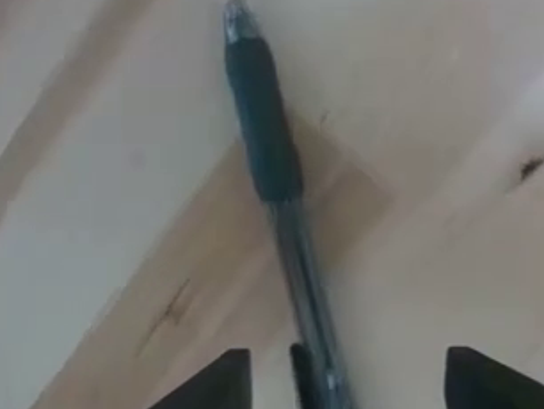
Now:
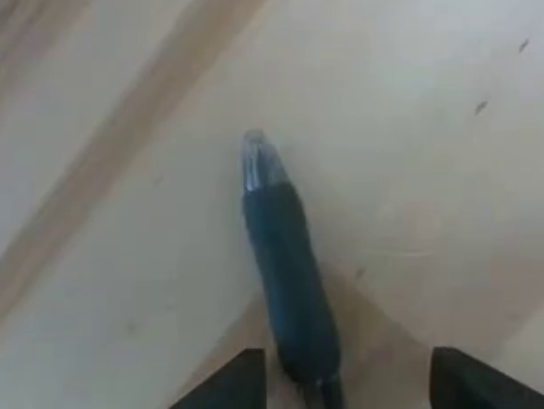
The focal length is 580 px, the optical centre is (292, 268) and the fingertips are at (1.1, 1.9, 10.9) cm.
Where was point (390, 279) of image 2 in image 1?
[349, 123]
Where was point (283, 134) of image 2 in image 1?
out of view
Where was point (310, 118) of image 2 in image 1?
out of view
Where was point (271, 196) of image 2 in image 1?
[246, 50]
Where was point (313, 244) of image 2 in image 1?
[283, 94]
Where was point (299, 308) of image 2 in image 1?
[269, 143]
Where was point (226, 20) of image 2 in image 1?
out of view
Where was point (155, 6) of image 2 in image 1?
out of view
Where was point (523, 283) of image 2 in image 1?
[461, 128]
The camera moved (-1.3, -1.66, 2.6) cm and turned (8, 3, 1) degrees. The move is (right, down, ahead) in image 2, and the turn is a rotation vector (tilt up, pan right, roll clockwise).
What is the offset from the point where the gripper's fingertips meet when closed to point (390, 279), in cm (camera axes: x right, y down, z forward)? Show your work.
Same point in image 1: (349, 123)
Lens distortion: small
Without the rotation = (349, 123) rotated by (-8, -3, -1) degrees = (316, 206)
Disparity in x = 316 − 390 = -74 px
Pixels from centre = 316 − 292 = 24 px
Depth = (focal length × move right − pixels from centre × move ahead) / disparity = (580 × (-1.3) − 24 × 2.6) / (-74) = (-754 − 62.4) / (-74) = -816.4 / (-74) = 11.0 cm
Right of the camera = (x − centre x) × depth / focal length = (390 − 292) × 11.0 / 580 = 1.9 cm
Down from the camera = (y − centre y) × depth / focal length = (279 − 268) × 11.0 / 580 = 0.2 cm
From the fingertips = (right, down, depth) − fingertips = (1.9, 0.2, 11.0) − (1.1, 1.9, 10.9) = (0.8, -1.7, 0.1) cm
Between the fingers? maybe
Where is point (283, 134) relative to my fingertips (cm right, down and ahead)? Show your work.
Same point in image 1: out of view, so can't triangulate
Depth by eye ≈ 10.8 cm
Right of the camera = (x − centre x) × depth / focal length = (283 − 292) × 10.8 / 580 = -0.2 cm
Down from the camera = (y − centre y) × depth / focal length = (134 − 268) × 10.8 / 580 = -2.5 cm
From the fingertips = (right, down, depth) − fingertips = (-0.2, -2.5, 10.8) − (1.1, 1.9, 10.9) = (-1.3, -4.4, -0.1) cm
Between the fingers? no
